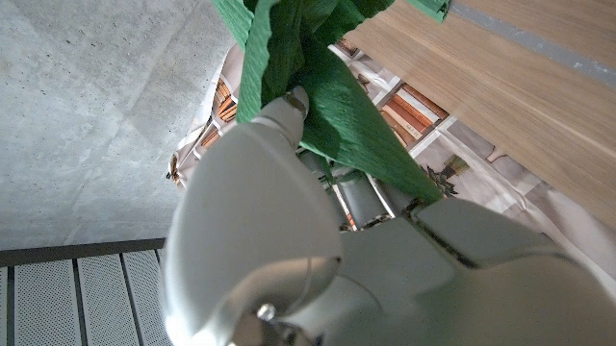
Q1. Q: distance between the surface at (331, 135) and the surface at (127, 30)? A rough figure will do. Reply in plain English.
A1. Somewhere around 98 centimeters.

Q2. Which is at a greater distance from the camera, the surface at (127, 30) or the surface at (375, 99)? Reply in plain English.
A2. The surface at (127, 30) is deeper.

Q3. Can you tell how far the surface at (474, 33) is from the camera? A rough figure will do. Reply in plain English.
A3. The surface at (474, 33) sits about 29 centimeters away.

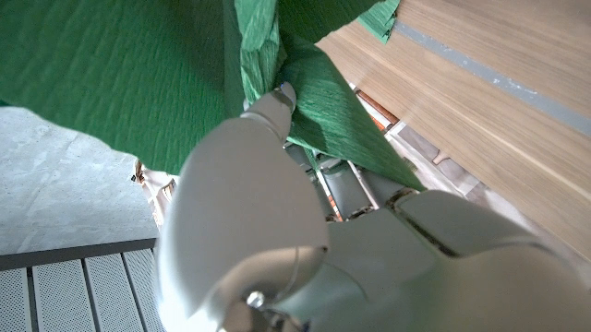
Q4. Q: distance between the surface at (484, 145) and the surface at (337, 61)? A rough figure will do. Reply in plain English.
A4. Somewhere around 36 centimeters.

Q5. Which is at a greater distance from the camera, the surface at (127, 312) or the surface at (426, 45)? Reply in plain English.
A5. The surface at (127, 312) is deeper.

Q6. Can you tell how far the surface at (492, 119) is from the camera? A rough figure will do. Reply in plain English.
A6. The surface at (492, 119) sits about 28 centimeters away.

